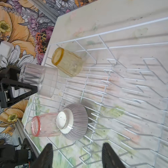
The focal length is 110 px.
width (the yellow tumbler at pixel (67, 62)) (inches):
2.8
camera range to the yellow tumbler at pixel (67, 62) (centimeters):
38.3
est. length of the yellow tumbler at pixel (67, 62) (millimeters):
114
